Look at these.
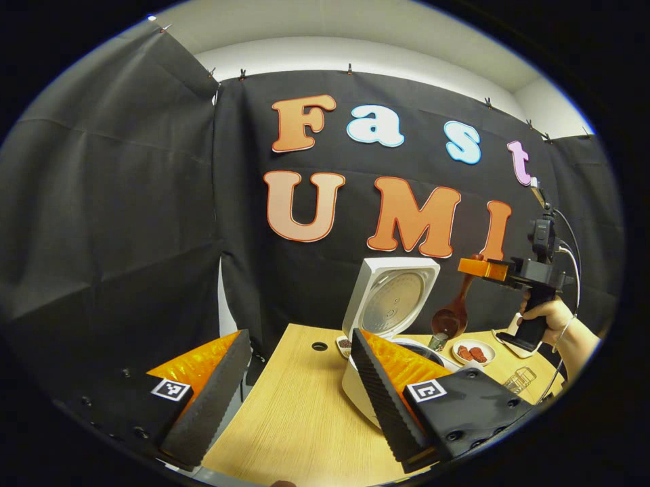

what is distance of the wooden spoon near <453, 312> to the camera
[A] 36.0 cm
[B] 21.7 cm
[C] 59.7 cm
A
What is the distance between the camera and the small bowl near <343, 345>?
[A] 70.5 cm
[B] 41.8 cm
A
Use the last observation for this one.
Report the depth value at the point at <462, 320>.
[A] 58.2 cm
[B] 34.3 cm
B
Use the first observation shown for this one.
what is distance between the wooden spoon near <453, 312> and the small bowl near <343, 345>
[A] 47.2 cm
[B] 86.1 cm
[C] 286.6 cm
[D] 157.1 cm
A
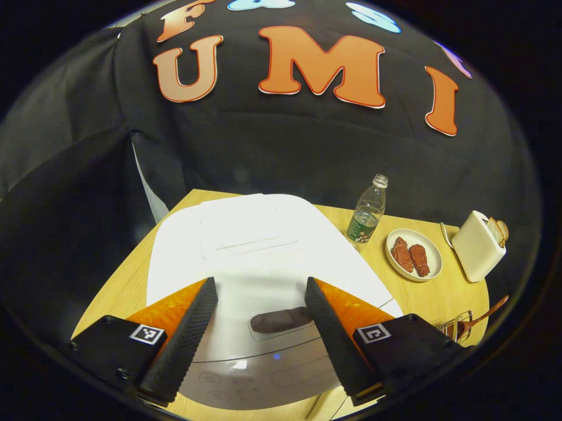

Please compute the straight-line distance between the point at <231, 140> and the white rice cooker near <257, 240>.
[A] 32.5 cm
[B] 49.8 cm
B
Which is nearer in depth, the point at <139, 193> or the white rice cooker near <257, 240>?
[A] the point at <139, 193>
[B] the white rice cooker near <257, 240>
B
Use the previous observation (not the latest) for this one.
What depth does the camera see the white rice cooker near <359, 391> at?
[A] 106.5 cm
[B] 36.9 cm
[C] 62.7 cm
B
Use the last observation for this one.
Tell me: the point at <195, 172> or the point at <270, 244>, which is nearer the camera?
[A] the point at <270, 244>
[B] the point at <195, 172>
A
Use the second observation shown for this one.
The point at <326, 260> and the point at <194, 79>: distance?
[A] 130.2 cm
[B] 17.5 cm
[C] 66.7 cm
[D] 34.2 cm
C
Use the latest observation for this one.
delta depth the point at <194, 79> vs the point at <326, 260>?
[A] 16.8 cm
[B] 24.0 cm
B
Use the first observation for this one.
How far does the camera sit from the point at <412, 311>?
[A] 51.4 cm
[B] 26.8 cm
A
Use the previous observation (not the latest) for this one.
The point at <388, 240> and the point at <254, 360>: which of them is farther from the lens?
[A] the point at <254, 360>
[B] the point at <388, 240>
A
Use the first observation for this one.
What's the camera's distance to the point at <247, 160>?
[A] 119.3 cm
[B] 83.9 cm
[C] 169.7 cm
B
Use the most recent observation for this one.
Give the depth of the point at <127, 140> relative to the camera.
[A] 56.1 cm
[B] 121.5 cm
A
